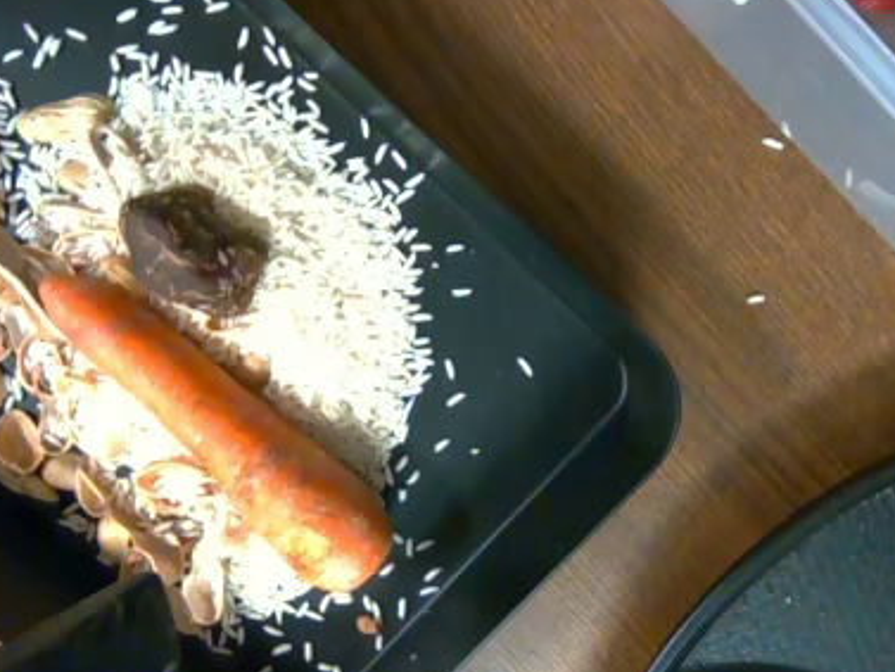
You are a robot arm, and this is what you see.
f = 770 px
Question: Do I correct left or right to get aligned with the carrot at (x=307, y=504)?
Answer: left

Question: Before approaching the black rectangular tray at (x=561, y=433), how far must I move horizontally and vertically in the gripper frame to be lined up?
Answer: 2 mm right; 67 mm down

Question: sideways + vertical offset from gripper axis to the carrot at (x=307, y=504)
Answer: 71 mm left; 68 mm down

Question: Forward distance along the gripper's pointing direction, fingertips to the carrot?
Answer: roughly 107 mm

